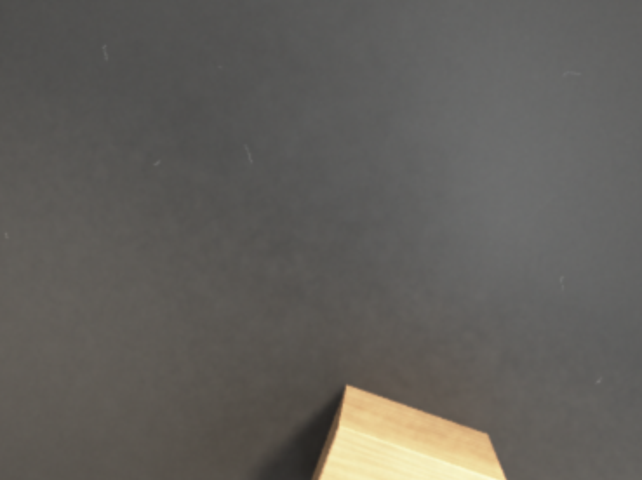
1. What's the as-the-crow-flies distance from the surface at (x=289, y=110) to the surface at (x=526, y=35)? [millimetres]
Just about 89 mm.
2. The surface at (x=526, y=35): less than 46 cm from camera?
yes
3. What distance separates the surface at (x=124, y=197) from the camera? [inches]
Looks like 10 in.
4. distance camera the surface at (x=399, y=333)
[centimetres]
Roughly 26 cm from the viewpoint.
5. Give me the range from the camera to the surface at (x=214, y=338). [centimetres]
27 cm.
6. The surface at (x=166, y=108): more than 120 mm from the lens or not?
yes
